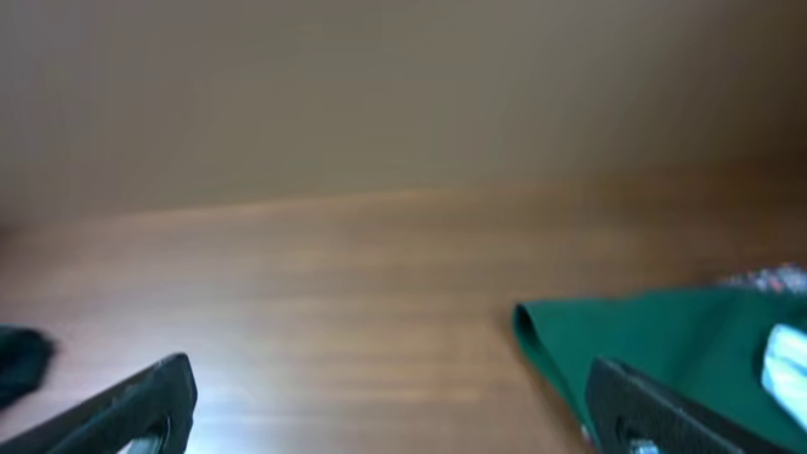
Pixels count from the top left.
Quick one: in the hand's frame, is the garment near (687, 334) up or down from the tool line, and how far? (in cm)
17.4cm down.
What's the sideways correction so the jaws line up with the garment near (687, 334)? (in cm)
26.3cm to the right.
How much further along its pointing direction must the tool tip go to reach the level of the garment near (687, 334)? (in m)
~0.227m.
